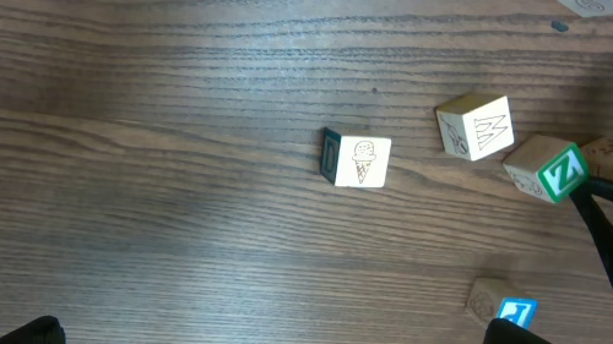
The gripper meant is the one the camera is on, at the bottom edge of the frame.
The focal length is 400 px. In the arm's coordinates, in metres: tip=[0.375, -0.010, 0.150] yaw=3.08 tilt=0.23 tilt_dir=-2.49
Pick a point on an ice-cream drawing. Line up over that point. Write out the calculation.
Ice-cream drawing: at (361, 162)
Going straight down, the gripper lands at: (219, 177)
Offset right in the picture ≈ 0.077 m
Offset up in the picture ≈ 0.014 m
Picture right, in the arm's axes = (cos(yaw), sin(yaw)) = (cos(3.08), sin(3.08)) = (-0.998, 0.062)
Picture up, in the arm's axes = (-sin(yaw), cos(yaw)) = (-0.062, -0.998)
Move = offset right · picture right + offset up · picture up = 0.077 · (-0.998, 0.062) + 0.014 · (-0.062, -0.998) = (-0.078, -0.009) m
New position = tip + move = (0.375, -0.010) + (-0.078, -0.009) = (0.297, -0.019) m
Length of the move = √((-0.078)² + (-0.009)²) = 0.079 m
Lined up before moving (within 0.02 m)? 0.079 ≥ 0.02, so no
